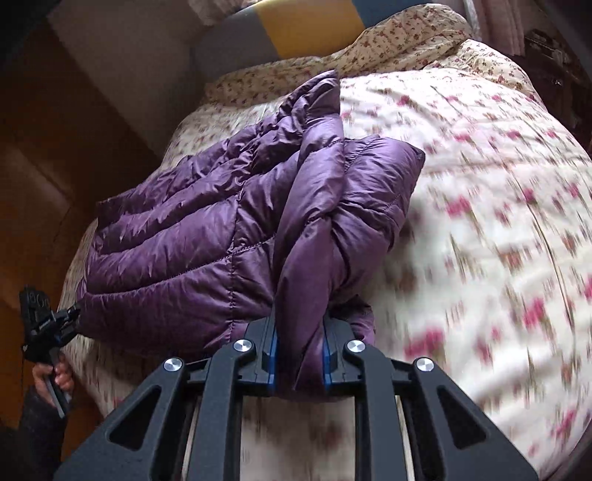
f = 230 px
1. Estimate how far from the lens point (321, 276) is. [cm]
The camera is 9.1 centimetres from point (321, 276).
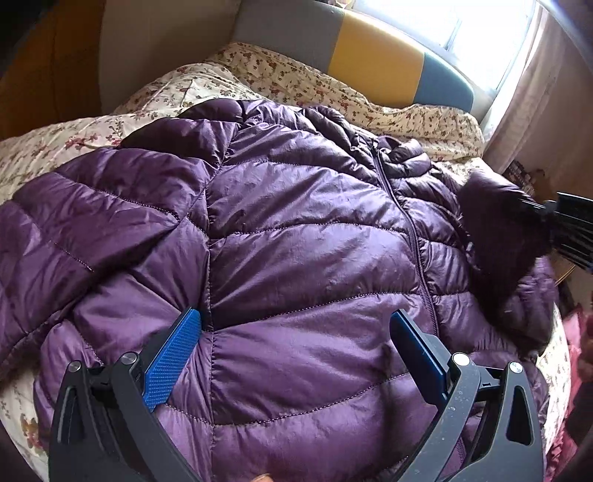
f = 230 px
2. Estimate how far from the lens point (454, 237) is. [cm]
The camera is 19.7 centimetres from point (454, 237).
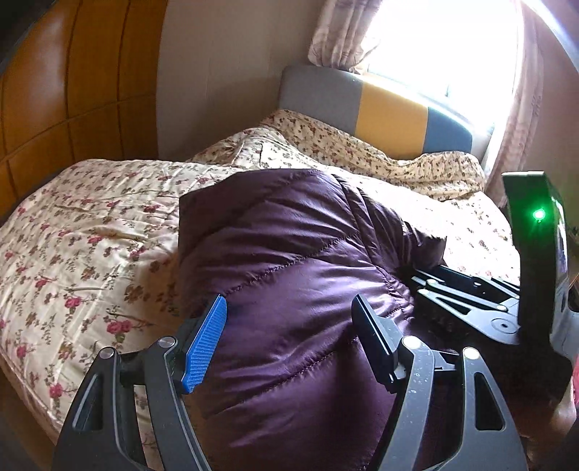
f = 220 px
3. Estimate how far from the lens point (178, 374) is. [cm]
The camera is 6.1 centimetres from point (178, 374).
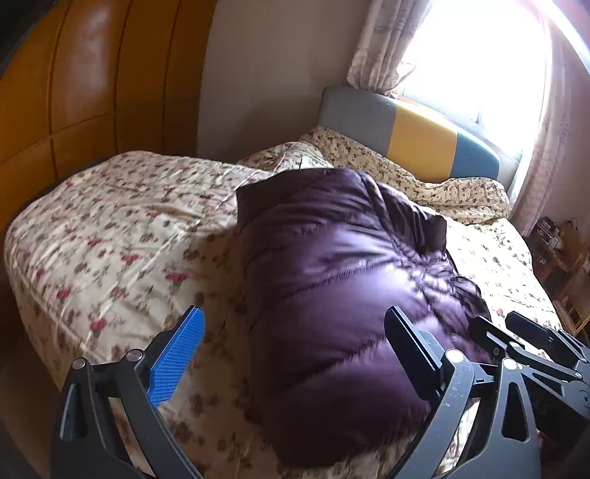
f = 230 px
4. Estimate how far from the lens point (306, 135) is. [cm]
The camera is 100.6 centimetres from point (306, 135).
